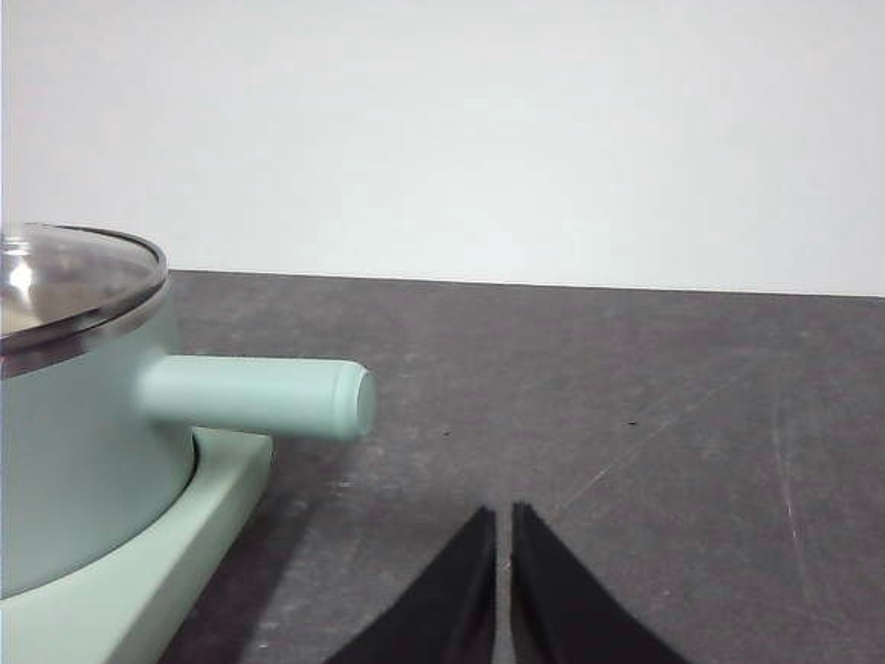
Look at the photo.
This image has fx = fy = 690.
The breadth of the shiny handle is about 1.1 in.
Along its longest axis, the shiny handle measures 3.4 in.
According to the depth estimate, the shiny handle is 9.8 in from the camera.
